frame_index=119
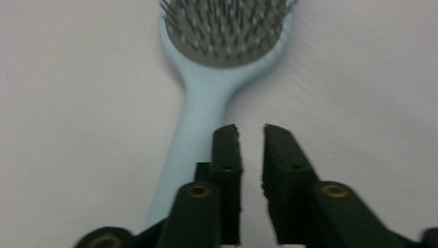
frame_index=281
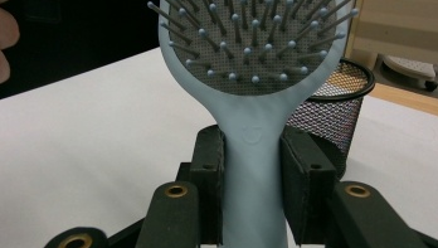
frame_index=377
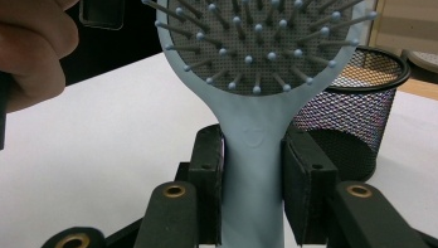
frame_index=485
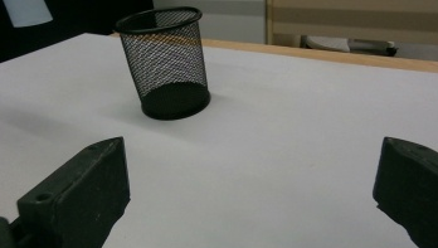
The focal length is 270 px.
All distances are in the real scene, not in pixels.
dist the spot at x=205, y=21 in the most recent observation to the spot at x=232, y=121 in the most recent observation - 150.5 centimeters
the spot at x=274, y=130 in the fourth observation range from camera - 26.6 centimeters
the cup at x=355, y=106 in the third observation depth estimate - 19.2 centimeters
